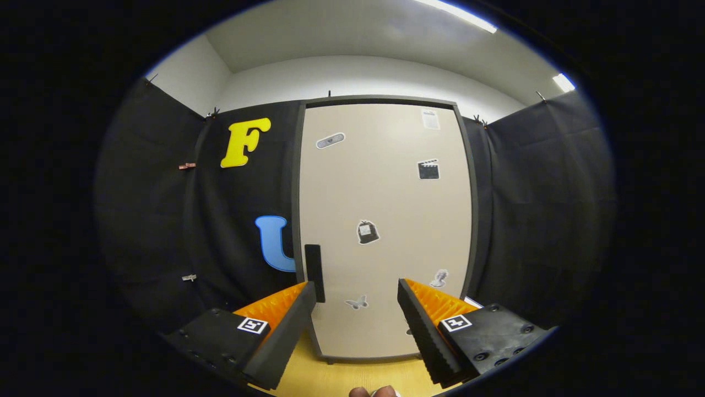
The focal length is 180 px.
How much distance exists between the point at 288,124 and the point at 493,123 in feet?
3.940

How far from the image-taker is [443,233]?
32.9 centimetres

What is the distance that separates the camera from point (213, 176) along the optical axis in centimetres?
72.8

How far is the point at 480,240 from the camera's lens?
0.796 metres

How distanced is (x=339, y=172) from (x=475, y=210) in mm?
299

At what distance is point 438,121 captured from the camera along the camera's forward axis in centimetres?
33.8

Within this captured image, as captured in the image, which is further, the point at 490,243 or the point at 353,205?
the point at 490,243

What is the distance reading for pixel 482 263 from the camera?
2.602 ft

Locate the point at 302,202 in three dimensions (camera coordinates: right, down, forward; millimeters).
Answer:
(-109, -7, 347)

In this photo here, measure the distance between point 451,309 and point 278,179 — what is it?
832 mm

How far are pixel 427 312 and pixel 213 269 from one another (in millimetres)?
1046

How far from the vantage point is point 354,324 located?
336 millimetres

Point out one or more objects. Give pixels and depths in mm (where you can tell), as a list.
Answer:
- dark vertical handle [314, 272]: 335 mm
- shoe cabinet [385, 182]: 339 mm
- light wooden floor [341, 375]

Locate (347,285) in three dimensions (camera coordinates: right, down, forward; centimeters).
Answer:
(-2.1, 18.8, 33.6)

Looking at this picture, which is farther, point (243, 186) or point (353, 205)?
point (243, 186)

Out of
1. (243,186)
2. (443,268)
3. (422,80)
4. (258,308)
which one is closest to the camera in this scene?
(258,308)

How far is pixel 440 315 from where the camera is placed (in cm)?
8.3

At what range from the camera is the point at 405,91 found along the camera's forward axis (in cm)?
93.6
